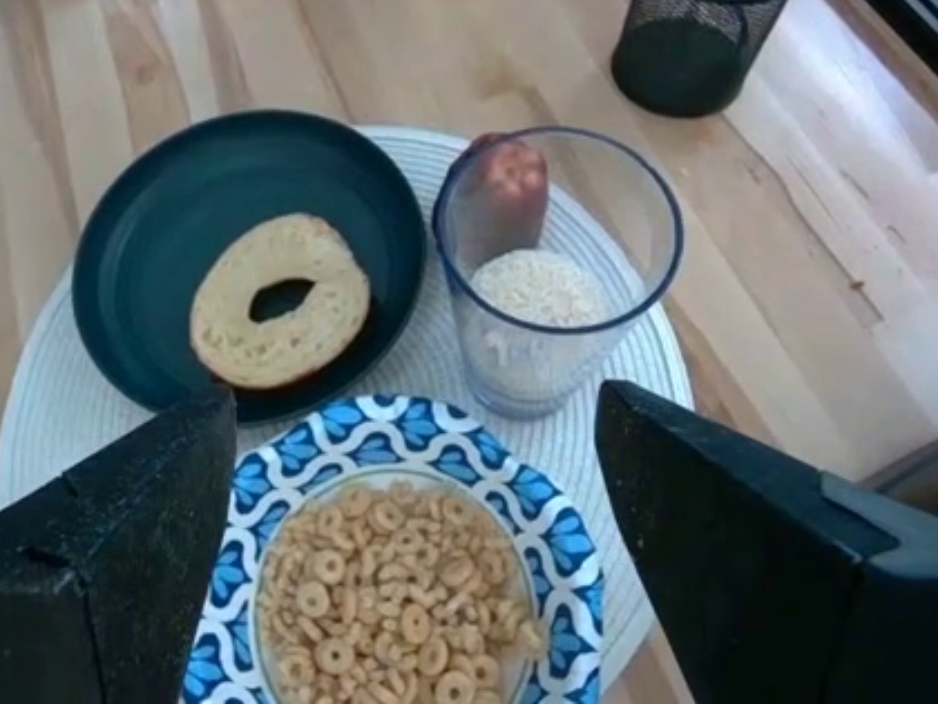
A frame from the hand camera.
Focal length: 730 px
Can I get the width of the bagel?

10.0 cm

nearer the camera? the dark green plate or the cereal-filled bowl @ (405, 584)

the cereal-filled bowl

